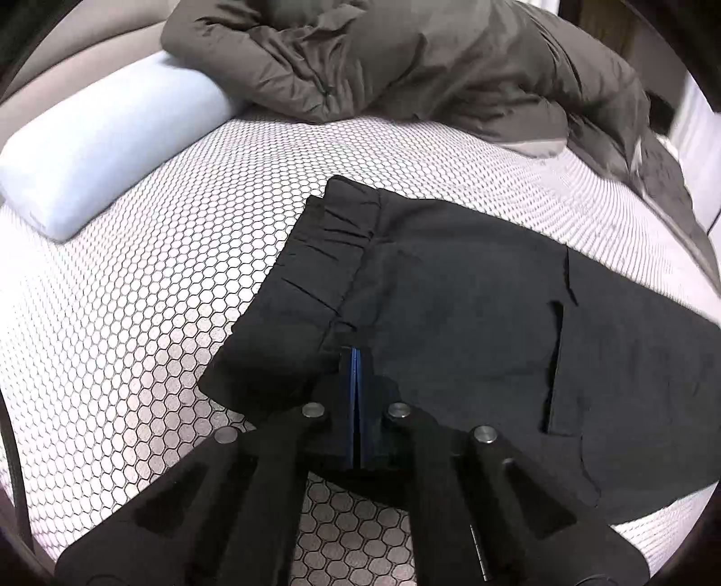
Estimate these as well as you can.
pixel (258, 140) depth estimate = 36.4 cm
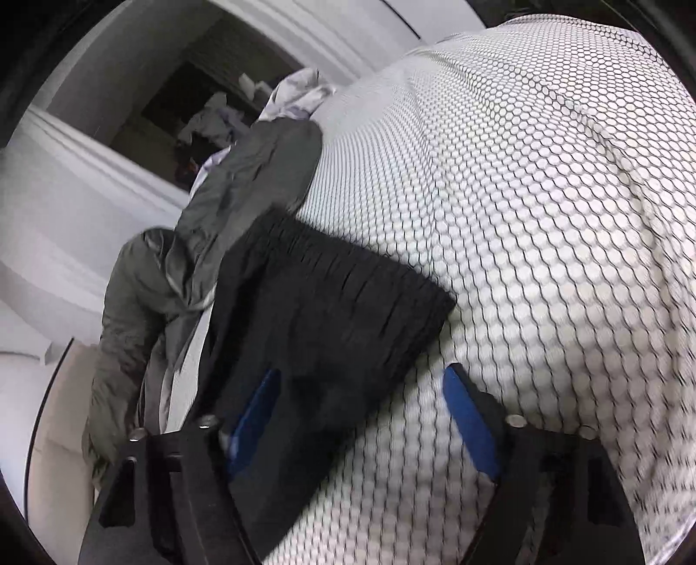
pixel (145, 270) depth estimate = 64.4 cm
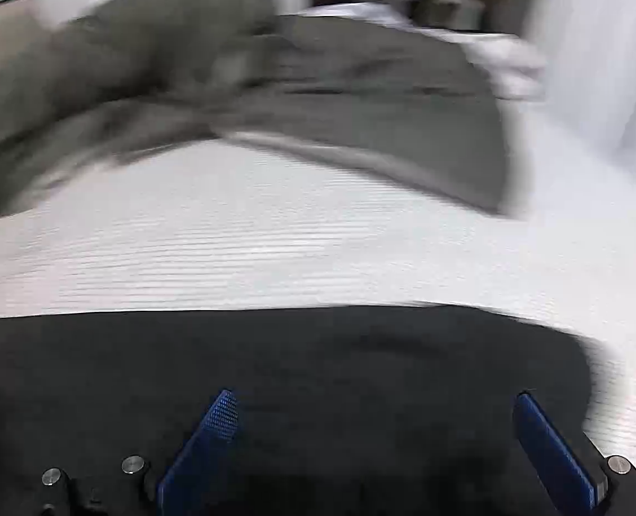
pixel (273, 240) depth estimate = 30.4 cm
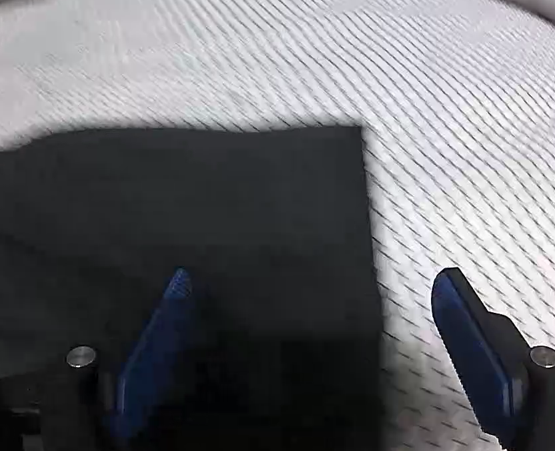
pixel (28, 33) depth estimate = 36.0 cm
